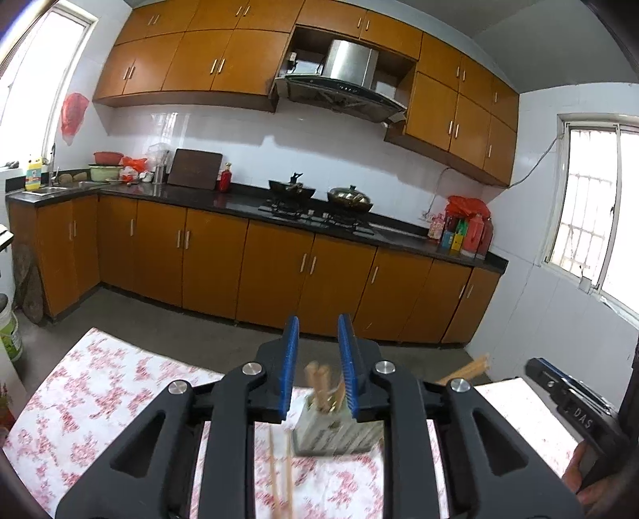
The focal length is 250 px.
How far does the point at (229, 225) lie from the point of view of this shot?
Answer: 1.30 meters
How far does the camera sit from the point at (122, 201)?
Answer: 1.16 meters
is the point at (451, 372) further away than 1 meter from cam
Yes or no?
Answer: yes
How far apart, point to point, are the point at (451, 372) and the point at (122, 201)?
Answer: 2.55 meters
the depth at the point at (380, 292)?
Answer: 1.53 meters
